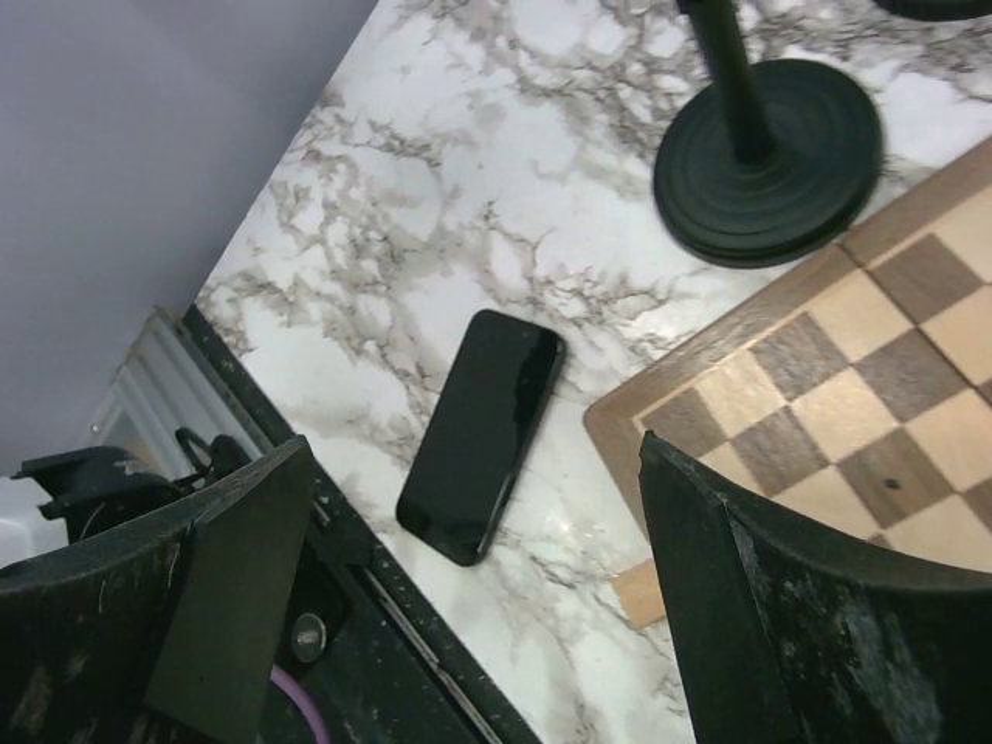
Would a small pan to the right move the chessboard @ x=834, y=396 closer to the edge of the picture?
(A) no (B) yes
(A)

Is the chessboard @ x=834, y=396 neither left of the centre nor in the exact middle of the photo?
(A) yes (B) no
(A)

